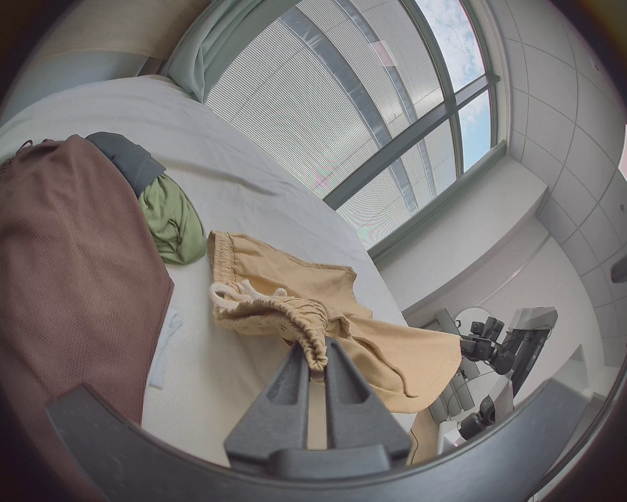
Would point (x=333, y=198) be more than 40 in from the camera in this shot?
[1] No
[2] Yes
2
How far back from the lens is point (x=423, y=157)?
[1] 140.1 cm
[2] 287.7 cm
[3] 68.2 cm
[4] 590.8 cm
1
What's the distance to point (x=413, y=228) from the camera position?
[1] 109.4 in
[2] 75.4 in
2
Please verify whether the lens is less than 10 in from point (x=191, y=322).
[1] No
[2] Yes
2
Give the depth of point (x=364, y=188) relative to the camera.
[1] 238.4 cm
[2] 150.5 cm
2
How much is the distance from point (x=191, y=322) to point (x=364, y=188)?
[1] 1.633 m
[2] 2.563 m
1
